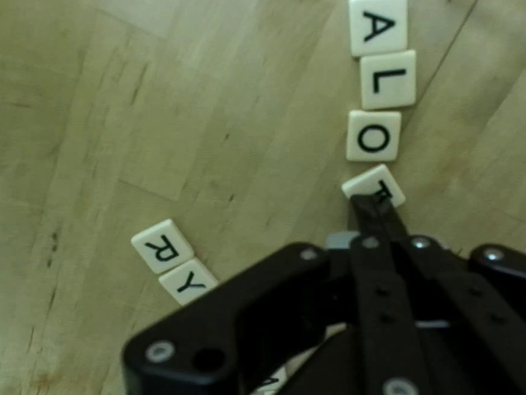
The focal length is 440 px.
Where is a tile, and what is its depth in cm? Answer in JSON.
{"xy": [387, 69], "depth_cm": 15.2}
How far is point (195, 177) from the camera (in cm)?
16.9
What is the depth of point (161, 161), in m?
0.17
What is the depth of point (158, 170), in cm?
16.7
